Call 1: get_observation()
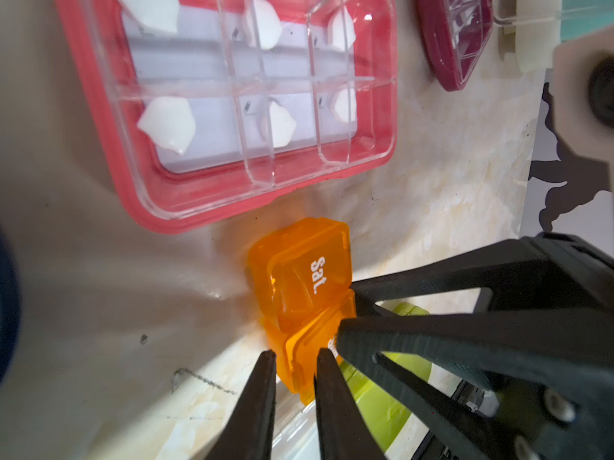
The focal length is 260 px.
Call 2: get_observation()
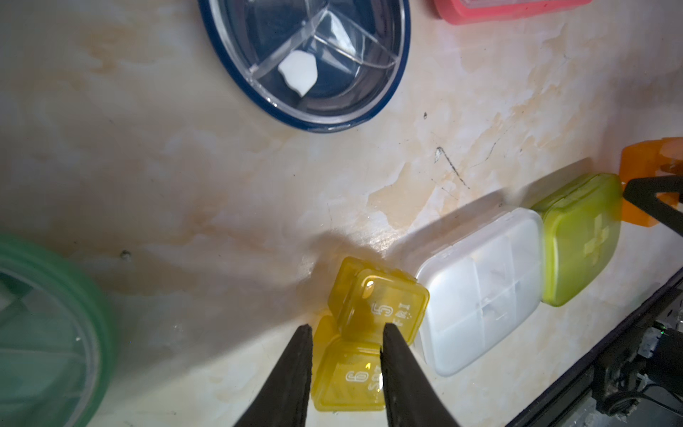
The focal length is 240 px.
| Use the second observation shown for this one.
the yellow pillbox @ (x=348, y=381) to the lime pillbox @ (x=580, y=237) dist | 18.0 cm |
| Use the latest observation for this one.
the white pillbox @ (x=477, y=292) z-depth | 13.0 cm |
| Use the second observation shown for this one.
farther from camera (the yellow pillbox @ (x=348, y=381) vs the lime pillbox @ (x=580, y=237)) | The lime pillbox |
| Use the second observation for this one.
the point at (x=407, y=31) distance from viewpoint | 9.4 cm |
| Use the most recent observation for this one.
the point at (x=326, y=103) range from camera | 9.0 cm |
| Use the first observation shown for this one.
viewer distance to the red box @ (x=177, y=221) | 6.5 cm |
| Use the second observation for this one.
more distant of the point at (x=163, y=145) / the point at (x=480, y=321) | The point at (x=480, y=321) |
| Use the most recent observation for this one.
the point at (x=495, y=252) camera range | 13.4 cm |
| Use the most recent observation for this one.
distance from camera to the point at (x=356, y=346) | 10.0 cm |
